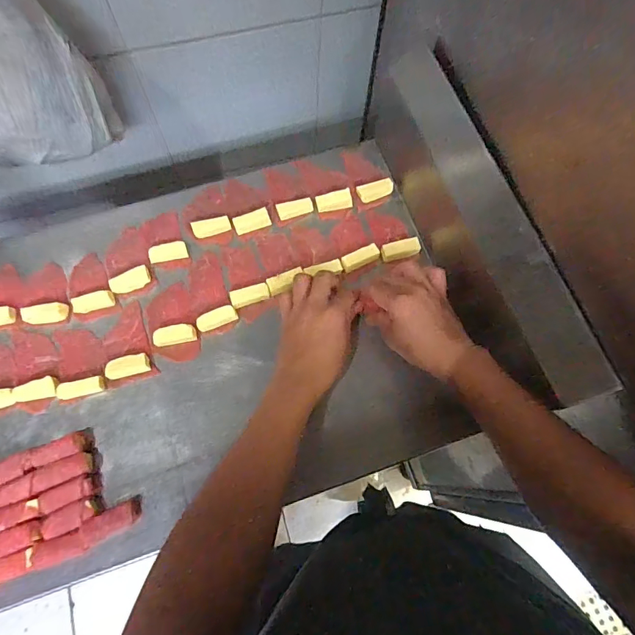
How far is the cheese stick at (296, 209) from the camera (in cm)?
57.9
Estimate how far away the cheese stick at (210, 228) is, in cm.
56.6
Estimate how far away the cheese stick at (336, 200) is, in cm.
58.1
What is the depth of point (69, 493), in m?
0.44
